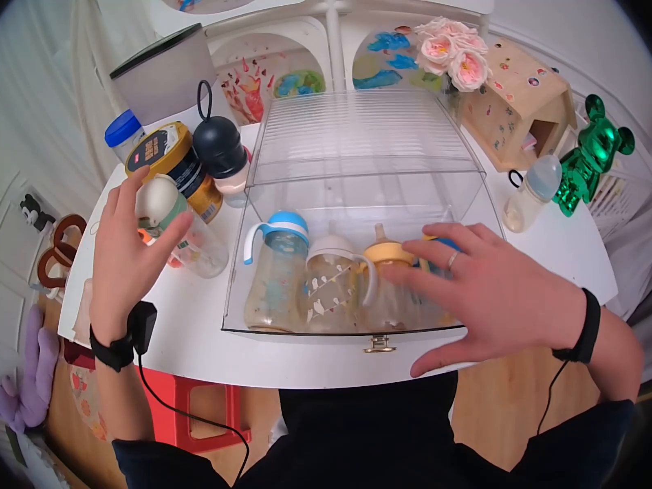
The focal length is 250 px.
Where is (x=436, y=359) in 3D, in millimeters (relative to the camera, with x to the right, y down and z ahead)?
(95, 98, 182)

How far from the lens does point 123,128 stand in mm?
358

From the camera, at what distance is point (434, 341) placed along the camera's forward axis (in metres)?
0.323

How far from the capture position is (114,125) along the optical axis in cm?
37.2

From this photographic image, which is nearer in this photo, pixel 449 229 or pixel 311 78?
pixel 449 229

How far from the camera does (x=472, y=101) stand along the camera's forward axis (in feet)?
1.499

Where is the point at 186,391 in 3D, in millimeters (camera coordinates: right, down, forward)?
(-394, 430, 545)

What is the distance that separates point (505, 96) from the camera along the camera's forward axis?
12.79 inches

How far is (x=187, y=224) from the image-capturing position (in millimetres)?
233

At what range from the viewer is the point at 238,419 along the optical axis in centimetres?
75.1

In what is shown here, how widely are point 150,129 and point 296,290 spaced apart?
0.454 metres

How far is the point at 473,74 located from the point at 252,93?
601mm

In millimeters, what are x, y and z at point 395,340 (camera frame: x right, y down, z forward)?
(96, 132, 317)

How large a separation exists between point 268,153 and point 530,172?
1.633 feet

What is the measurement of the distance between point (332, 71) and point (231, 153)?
465mm

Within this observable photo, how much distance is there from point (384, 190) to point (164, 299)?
43.0 cm

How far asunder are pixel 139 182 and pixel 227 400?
2.756ft

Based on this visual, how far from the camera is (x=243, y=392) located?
0.814m

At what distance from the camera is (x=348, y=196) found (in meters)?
0.431
